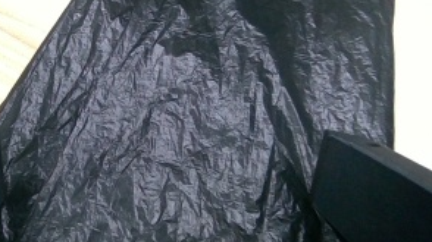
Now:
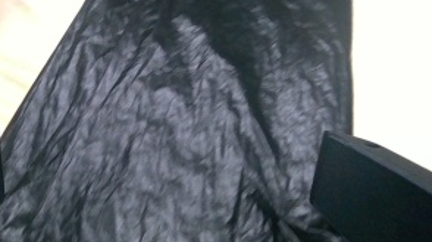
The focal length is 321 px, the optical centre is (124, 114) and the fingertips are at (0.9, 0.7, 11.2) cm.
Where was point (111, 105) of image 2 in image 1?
[130, 68]
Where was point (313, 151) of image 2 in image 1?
[349, 129]
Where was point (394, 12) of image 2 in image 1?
out of view
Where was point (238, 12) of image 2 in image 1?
out of view
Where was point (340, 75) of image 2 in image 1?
[381, 49]
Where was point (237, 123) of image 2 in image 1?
[268, 95]
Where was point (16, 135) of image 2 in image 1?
[24, 96]
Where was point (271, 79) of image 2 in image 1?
[304, 50]
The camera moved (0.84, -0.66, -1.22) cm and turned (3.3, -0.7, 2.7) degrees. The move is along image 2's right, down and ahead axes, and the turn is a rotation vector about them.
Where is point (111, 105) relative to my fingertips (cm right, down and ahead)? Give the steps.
Same point in image 1: (130, 68)
Lens distortion: small
Corrected for the turn = (130, 68) rotated by (-3.3, 0.7, -2.7) degrees = (132, 86)
Parallax in x = 132 - 111 = 21 px
Pixels from centre = 132 - 124 = 8 px
Depth = (focal length * move right - pixels from centre * move ahead) / parallax = (321 * 0.84 - 8 * (-1.22)) / 21 = (269.64 - (-9.76)) / 21 = 279.4 / 21 = 13.3 cm
Right of the camera = (x - centre x) * depth / focal length = (111 - 124) * 13.3 / 321 = -0.5 cm
Down from the camera = (y - centre y) * depth / focal length = (105 - 114) * 13.3 / 321 = -0.4 cm
Offset = (right, down, depth) - fingertips = (-0.5, -0.4, 13.3) - (0.9, 0.7, 11.2) = (-1.4, -1.1, 2.1) cm
Between the fingers? no
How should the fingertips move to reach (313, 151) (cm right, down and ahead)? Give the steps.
Same point in image 1: (349, 129)
Lens distortion: small
Corrected for the turn = (349, 129) rotated by (-3.3, 0.7, -2.7) degrees = (357, 137)
Parallax in x = 357 - 313 = 44 px
Pixels from centre = 357 - 124 = 233 px
Depth = (focal length * move right - pixels from centre * move ahead) / parallax = (321 * 0.84 - 233 * (-1.22)) / 44 = (269.64 - (-284.26)) / 44 = 553.9 / 44 = 12.6 cm
Right of the camera = (x - centre x) * depth / focal length = (313 - 124) * 12.6 / 321 = 7.4 cm
Down from the camera = (y - centre y) * depth / focal length = (151 - 114) * 12.6 / 321 = 1.5 cm
Offset = (right, down, depth) - fingertips = (7.4, 1.5, 12.6) - (0.9, 0.7, 11.2) = (6.5, 0.8, 1.4) cm
Between the fingers? no
